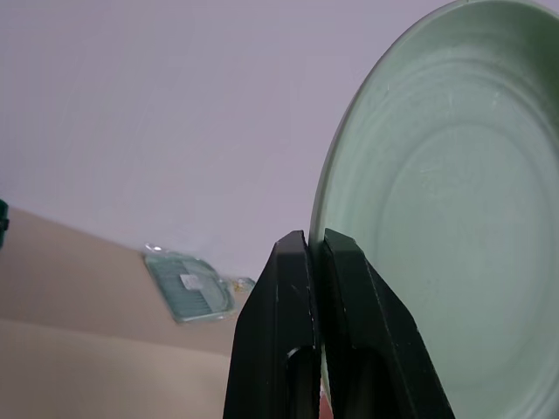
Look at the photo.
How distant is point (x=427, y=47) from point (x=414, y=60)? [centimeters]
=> 0.6 centimeters
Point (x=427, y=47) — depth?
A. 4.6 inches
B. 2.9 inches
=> A
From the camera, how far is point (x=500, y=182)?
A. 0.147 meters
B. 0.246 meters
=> A
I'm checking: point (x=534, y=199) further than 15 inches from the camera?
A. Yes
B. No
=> B
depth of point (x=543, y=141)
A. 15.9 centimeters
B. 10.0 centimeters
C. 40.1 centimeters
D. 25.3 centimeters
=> A
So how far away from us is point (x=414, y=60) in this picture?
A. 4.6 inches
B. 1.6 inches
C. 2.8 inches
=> A
